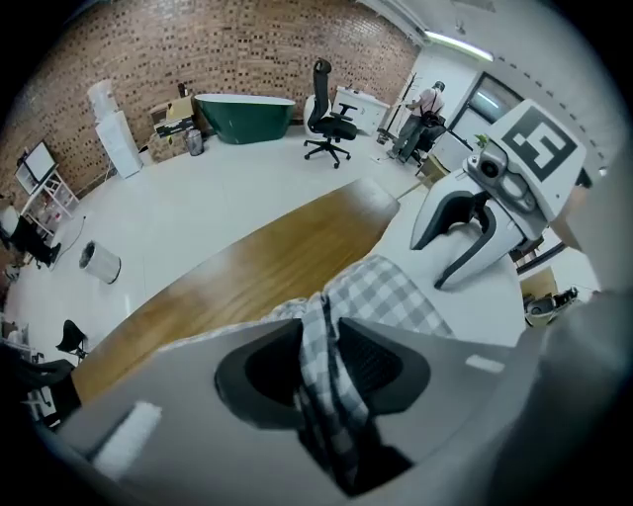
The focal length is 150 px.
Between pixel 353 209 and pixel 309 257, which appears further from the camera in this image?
pixel 353 209

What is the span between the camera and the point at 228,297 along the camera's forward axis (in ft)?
0.727

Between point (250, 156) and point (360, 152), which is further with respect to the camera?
point (360, 152)

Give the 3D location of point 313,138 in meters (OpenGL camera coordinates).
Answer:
(-0.136, 1.724, -2.047)

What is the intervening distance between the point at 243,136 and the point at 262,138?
0.259 metres

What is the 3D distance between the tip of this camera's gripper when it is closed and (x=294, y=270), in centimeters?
17.0

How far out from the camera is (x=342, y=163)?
73.54 inches

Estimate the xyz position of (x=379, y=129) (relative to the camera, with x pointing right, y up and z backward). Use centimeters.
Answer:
(151.9, 314.7, -321.9)

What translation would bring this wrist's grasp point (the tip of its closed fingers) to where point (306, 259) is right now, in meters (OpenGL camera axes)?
(-0.038, 0.033, -0.175)

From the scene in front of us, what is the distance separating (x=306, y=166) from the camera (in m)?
1.633

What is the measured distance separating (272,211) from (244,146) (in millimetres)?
1232

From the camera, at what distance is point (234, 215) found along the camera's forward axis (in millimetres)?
1102

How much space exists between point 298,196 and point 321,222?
3.717 ft

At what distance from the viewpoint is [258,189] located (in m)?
1.294

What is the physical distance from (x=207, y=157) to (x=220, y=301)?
6.646ft

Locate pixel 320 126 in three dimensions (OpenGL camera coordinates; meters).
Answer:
(-0.009, 1.389, -1.437)

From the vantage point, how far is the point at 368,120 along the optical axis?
2506 mm

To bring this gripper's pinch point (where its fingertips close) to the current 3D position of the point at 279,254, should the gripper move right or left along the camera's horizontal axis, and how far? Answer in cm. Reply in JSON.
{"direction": "left", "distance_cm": 8.9}

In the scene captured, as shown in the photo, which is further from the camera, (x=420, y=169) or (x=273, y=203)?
(x=420, y=169)

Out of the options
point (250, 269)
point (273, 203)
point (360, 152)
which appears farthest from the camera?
point (360, 152)

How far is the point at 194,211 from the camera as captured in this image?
1.028m

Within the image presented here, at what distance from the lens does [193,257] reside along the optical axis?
869mm

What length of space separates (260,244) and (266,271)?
0.195 ft

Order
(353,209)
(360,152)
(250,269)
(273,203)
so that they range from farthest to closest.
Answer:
(360,152) > (273,203) > (353,209) > (250,269)

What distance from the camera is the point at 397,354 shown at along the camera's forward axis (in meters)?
0.051

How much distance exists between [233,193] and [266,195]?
306mm
